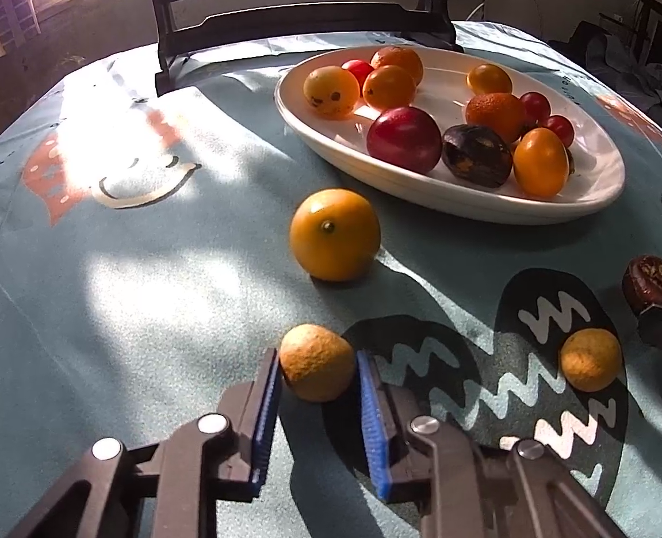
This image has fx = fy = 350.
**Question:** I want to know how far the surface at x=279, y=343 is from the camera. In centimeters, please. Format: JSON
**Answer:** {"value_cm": 13.4}

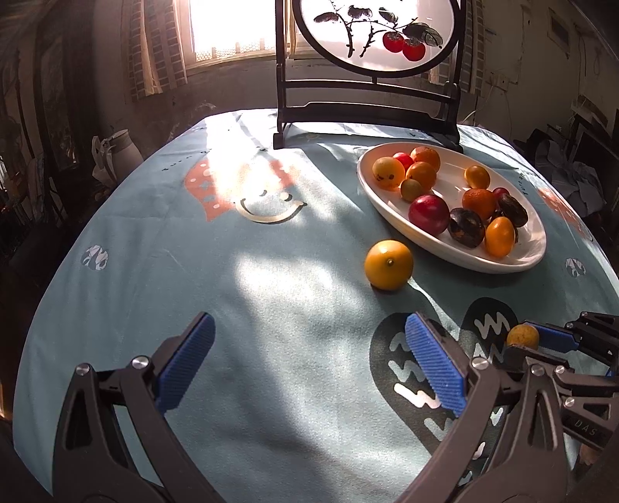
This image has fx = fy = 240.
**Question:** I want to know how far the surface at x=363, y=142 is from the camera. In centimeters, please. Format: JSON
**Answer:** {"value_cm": 37.4}

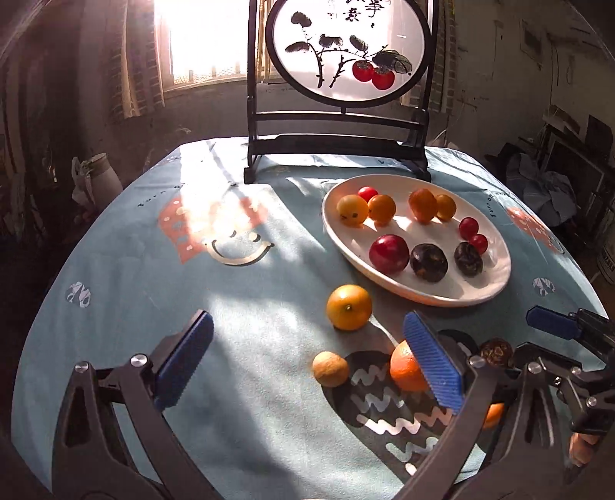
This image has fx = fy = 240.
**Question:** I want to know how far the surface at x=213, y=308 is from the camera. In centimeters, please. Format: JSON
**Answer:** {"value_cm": 19.7}

